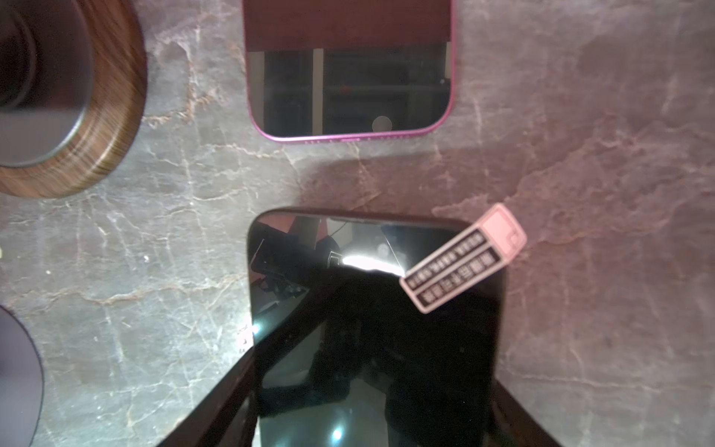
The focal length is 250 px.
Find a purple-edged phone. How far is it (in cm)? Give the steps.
Pixel: (351, 64)
Opposite edges: (246, 71), (453, 71)
Apparent size = 453 - 246 = 207 px
Real size ≈ 7.1 cm
Distance from the camera = focal length · real size / apparent size = 250 · 7.1 / 207 = 8.6 cm
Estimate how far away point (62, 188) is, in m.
0.100
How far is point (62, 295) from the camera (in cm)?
10.8
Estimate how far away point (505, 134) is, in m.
0.089
